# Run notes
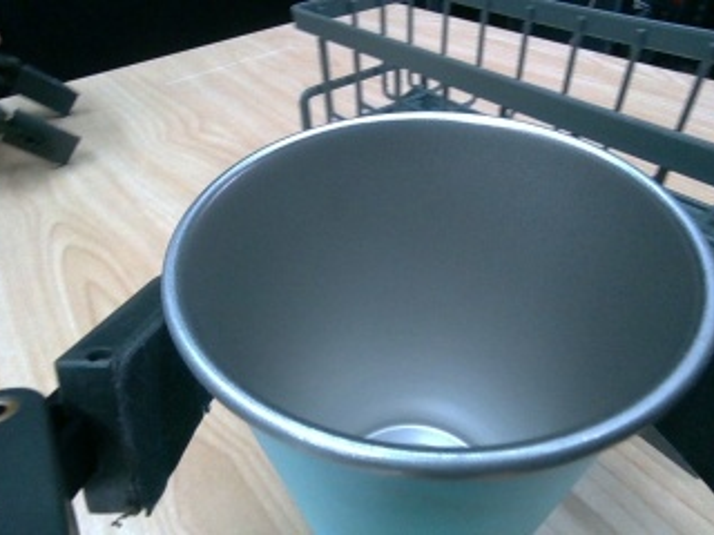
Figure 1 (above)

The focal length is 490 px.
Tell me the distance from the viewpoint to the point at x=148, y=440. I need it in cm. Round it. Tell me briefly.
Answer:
Depth: 7 centimetres.
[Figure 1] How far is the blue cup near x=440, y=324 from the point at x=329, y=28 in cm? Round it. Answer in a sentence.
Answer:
I'd say 15 centimetres.
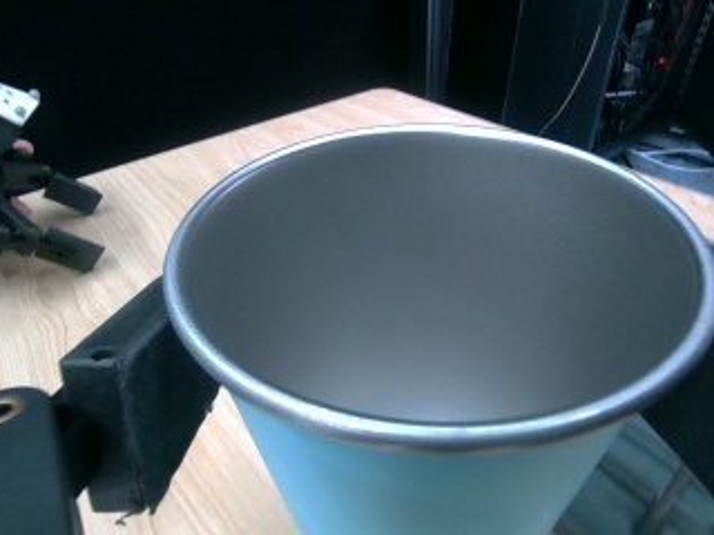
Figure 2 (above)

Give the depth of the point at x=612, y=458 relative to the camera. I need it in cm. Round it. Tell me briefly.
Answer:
Roughly 20 centimetres from the viewpoint.
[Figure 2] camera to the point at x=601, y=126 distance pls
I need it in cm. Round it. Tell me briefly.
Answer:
Roughly 169 centimetres.
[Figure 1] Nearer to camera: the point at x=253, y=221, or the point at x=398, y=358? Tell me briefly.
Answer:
The point at x=253, y=221, it seems.
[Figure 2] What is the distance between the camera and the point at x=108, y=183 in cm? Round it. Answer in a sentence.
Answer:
It's about 49 centimetres away.
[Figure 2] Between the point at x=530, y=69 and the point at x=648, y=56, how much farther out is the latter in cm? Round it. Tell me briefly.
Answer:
Around 26 centimetres, I think.
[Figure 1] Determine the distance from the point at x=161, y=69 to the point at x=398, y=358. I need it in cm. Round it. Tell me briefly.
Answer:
Around 45 centimetres, point to point.
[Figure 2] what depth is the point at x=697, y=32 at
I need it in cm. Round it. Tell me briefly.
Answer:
Roughly 167 centimetres from the viewpoint.
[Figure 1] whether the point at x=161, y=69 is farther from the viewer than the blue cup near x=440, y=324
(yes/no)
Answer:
Yes.
